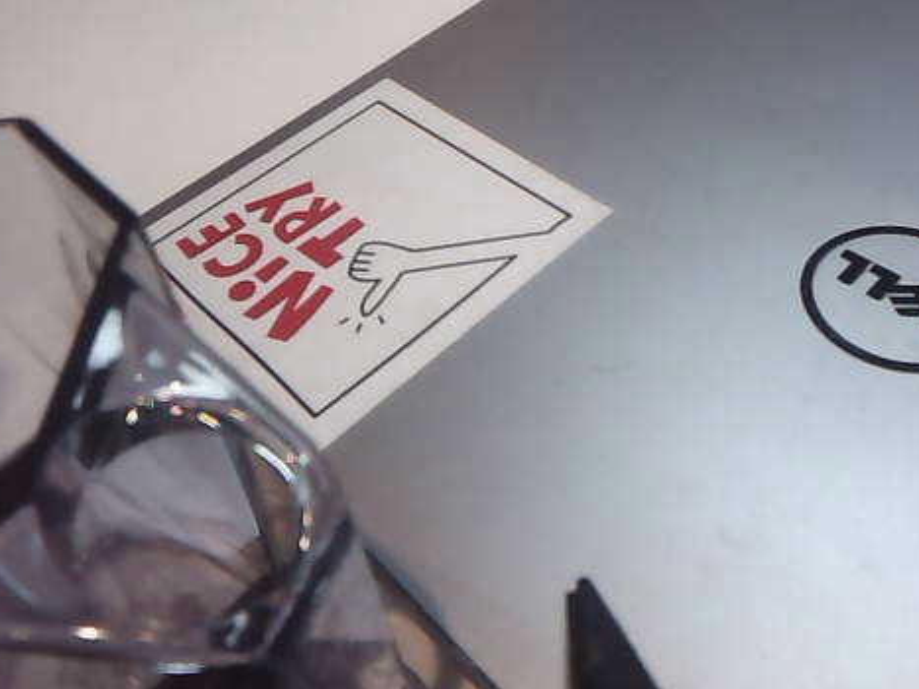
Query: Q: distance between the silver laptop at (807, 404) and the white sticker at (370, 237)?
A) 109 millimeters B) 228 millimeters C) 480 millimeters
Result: A) 109 millimeters
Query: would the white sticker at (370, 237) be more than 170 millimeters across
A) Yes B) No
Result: B) No
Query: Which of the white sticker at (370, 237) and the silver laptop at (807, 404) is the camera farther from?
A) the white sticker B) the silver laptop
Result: A) the white sticker
